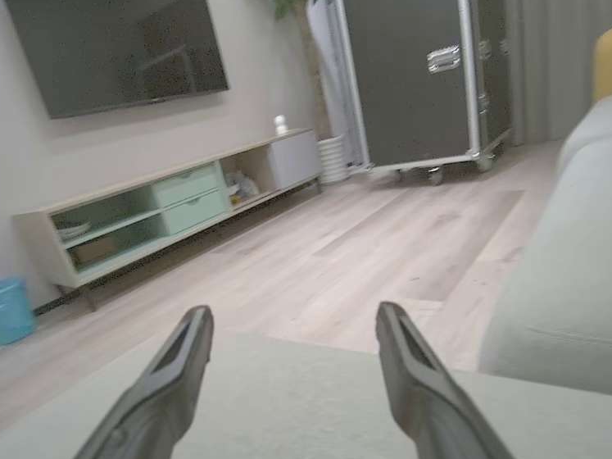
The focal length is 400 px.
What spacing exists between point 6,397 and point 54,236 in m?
0.696

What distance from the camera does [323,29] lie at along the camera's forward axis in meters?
3.612

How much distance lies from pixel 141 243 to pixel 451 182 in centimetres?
185.1

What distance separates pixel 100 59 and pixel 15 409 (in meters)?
1.764

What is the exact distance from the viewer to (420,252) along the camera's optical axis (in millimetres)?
1637

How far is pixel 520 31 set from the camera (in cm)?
306.1

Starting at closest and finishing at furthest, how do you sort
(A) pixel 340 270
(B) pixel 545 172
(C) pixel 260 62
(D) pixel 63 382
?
(D) pixel 63 382 → (A) pixel 340 270 → (B) pixel 545 172 → (C) pixel 260 62

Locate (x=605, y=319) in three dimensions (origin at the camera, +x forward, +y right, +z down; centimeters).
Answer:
(43.4, 32.4, 9.7)

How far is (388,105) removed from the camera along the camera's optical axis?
2.609m

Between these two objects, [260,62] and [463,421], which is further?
[260,62]

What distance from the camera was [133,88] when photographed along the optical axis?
230.4 cm

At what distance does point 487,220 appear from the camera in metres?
1.818

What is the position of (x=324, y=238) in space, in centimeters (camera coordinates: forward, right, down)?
(210.2, 9.6, 4.7)

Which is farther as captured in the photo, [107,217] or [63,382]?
[107,217]

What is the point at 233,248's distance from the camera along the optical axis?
2.313 meters

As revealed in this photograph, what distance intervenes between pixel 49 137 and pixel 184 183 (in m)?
0.688

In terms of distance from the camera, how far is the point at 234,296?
1628mm

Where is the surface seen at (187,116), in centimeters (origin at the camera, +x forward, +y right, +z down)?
(266.8, -76.1, -71.3)

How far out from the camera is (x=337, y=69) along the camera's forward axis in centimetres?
378.6

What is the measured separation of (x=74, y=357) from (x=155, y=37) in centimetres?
186.2

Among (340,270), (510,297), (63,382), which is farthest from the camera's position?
(340,270)

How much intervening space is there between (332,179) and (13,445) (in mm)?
3171

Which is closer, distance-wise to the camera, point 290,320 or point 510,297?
point 510,297
